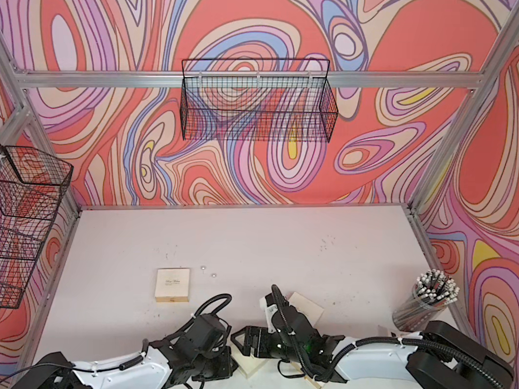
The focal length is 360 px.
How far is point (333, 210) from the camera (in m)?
1.244
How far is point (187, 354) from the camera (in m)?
0.679
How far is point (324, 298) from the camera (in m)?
0.996
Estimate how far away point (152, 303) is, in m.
0.990
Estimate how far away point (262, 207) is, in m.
1.250
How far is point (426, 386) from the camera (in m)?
0.474
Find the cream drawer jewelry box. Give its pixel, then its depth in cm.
(171, 285), 98.8 cm
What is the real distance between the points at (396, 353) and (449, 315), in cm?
57.2
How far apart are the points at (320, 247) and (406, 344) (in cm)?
60.3
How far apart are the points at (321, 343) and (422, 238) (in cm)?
69.7
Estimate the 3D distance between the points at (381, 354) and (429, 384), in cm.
8.8
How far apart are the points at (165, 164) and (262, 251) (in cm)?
41.2
